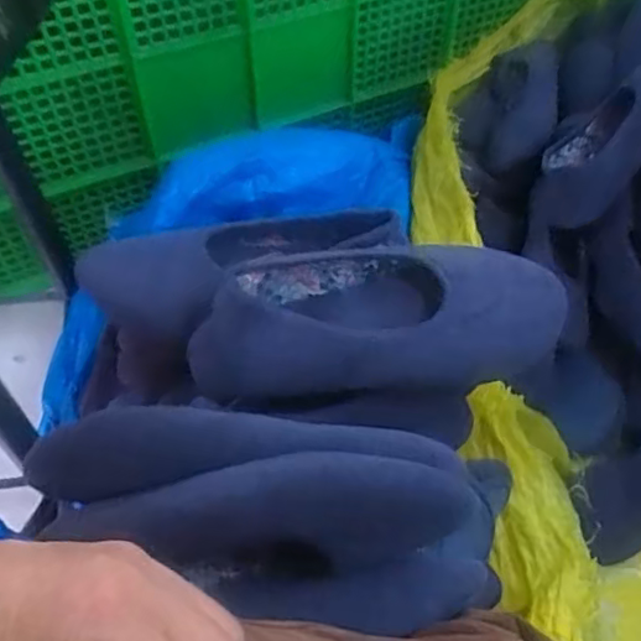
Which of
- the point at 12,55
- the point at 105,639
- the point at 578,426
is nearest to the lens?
the point at 105,639

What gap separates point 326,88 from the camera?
43.91 inches

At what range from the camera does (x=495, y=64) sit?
1.05 meters

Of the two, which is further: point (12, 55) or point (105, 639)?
point (12, 55)

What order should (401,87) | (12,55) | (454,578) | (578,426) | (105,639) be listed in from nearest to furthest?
(105,639), (454,578), (12,55), (578,426), (401,87)

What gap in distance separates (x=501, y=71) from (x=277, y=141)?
1.369ft

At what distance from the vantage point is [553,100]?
0.91 meters

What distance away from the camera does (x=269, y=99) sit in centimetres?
114.2

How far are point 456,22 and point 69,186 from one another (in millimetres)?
589

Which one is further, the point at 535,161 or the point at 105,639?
the point at 535,161

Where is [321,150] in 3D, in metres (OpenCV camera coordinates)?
(0.001, -0.192, 0.816)

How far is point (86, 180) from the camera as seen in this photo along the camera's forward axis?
0.94 m

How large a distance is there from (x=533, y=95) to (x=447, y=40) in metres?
0.20

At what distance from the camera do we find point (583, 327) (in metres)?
0.84

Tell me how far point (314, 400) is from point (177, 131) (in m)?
0.56

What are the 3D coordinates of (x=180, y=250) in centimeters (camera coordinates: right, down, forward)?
(-10.0, -5.0, 52.8)

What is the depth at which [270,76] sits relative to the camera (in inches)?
41.87

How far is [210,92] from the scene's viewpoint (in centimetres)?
90.7

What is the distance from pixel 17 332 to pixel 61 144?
0.814ft

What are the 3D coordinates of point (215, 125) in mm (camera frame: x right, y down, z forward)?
(-134, -252, 945)

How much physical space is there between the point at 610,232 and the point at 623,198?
4.0 cm

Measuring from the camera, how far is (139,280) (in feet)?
1.70
